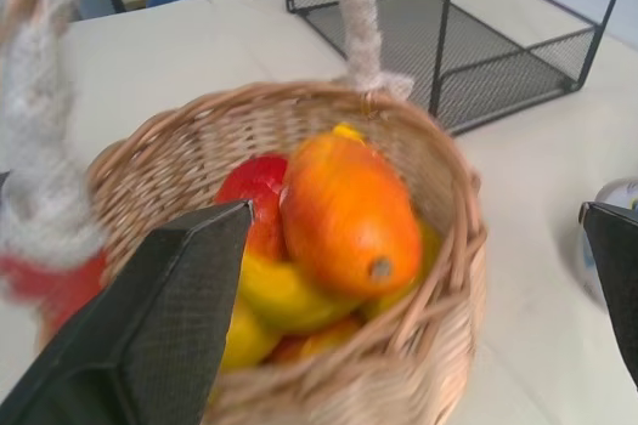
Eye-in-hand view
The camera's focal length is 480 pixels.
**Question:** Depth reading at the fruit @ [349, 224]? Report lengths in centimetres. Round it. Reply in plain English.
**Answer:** From where the picture was taken, the fruit @ [349, 224] is about 18 centimeters away.

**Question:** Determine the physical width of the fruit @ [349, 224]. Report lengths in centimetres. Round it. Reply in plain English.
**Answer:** The physical width of the fruit @ [349, 224] comes out to 5 centimeters.

